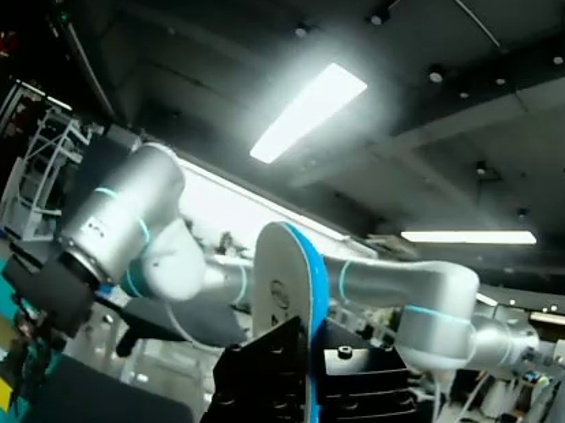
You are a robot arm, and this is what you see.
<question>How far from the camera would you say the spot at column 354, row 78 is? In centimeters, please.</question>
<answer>169.0 cm.</answer>
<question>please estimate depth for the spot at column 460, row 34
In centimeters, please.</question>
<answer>It's about 150.4 cm away.</answer>
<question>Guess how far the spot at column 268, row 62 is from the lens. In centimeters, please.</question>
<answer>It's about 270.3 cm away.</answer>
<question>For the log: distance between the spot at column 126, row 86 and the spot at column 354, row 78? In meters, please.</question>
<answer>About 3.991 m, straight-line.</answer>
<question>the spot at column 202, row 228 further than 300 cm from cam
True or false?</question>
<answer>true</answer>
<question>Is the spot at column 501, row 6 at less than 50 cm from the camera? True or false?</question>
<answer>false</answer>
